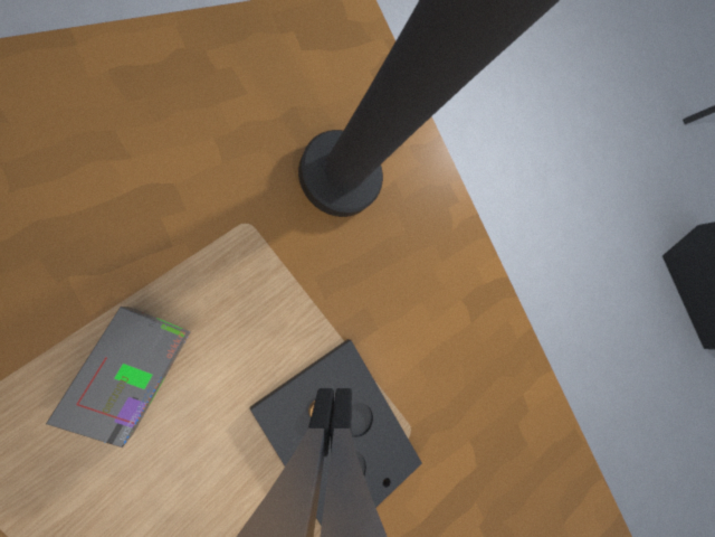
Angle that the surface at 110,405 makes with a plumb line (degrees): 90
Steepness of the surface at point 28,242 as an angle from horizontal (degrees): 0
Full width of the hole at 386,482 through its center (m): 0.01
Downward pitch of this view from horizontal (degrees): 68
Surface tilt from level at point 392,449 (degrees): 0
